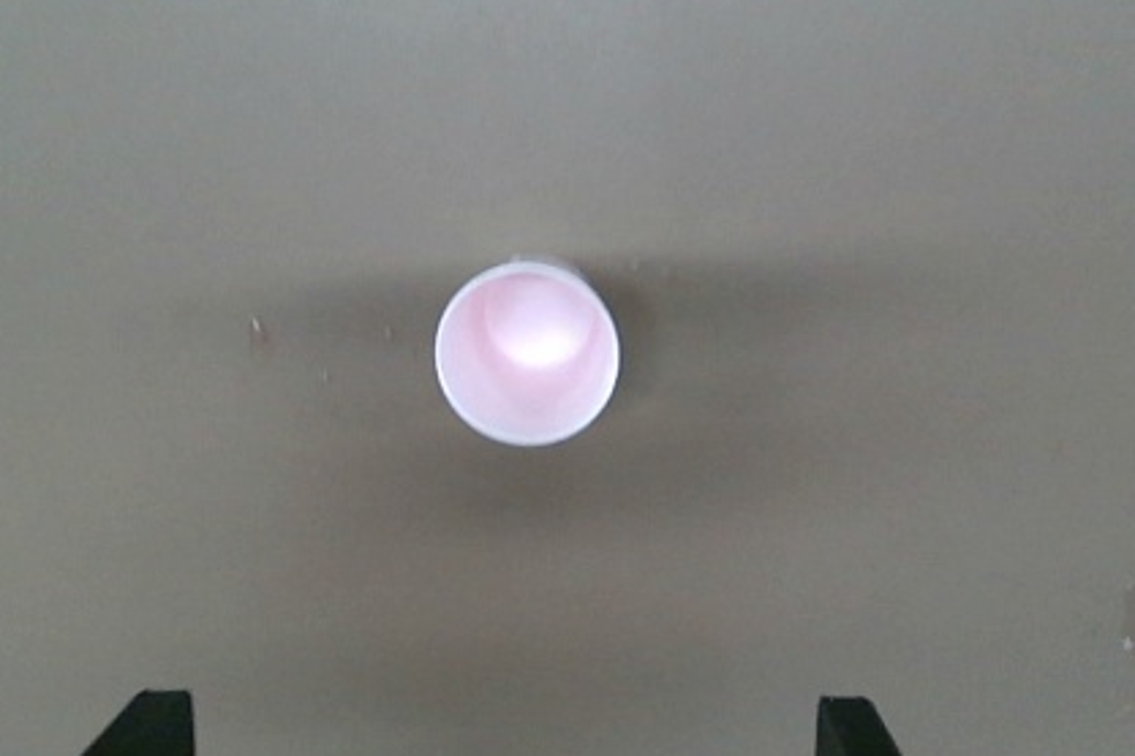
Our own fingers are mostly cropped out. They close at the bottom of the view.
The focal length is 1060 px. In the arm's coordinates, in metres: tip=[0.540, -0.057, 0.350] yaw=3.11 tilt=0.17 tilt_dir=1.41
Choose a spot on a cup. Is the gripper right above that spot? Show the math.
Cup: at (526, 354)
Where the gripper would land: (571, 265)
Gap right in the picture ≈ -0.023 m
Gap up in the picture ≈ -0.044 m
Picture right, in the arm's axes = (cos(yaw), sin(yaw)) = (cos(3.11), sin(3.11)) = (-1.000, 0.032)
Picture up, in the arm's axes = (-sin(yaw), cos(yaw)) = (-0.032, -1.000)
Move = gap right * picture right + gap up * picture up = -0.023 * (-1.000, 0.032) + (-0.044) * (-0.032, -1.000) = (0.024, 0.043) m
Goal = tip + move = (0.540, -0.057) + (0.024, 0.043) = (0.564, -0.014) m
Length of the move = sqrt(0.024^2 + 0.043^2) = 0.049 m
Lined up (within 0.02 m)? 0.049 >= 0.02, so no
